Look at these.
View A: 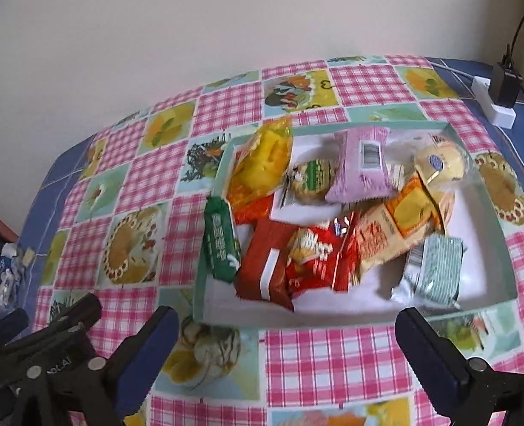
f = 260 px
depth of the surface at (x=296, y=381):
183 millimetres
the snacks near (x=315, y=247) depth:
193 millimetres
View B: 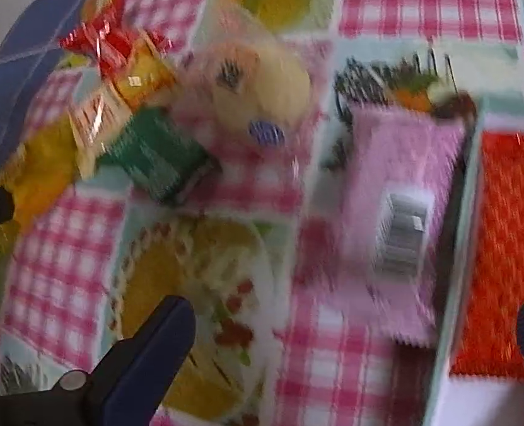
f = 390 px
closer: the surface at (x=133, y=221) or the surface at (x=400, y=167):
the surface at (x=400, y=167)
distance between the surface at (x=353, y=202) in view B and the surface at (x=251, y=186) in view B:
75 millimetres
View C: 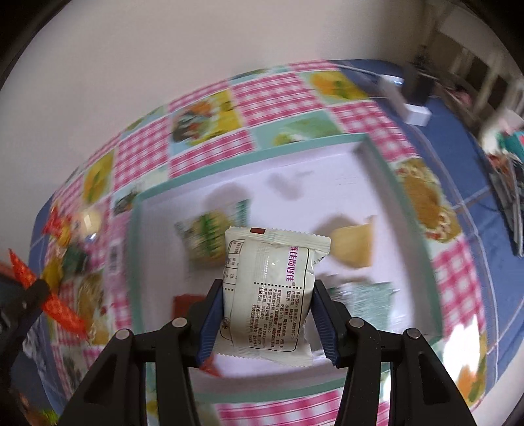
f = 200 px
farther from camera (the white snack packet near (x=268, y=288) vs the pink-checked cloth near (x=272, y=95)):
the pink-checked cloth
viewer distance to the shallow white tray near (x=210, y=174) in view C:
214 millimetres
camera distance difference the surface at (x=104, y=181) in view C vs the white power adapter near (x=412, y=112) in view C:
76 millimetres
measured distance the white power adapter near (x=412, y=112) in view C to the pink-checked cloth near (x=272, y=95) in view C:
227 millimetres
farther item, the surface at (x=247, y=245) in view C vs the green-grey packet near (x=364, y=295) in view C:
the green-grey packet near (x=364, y=295) in view C
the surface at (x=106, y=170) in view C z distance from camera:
287 millimetres
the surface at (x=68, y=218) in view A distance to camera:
416 millimetres
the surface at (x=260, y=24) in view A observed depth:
398 millimetres
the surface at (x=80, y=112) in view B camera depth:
245 millimetres
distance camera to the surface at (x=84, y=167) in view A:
508 millimetres
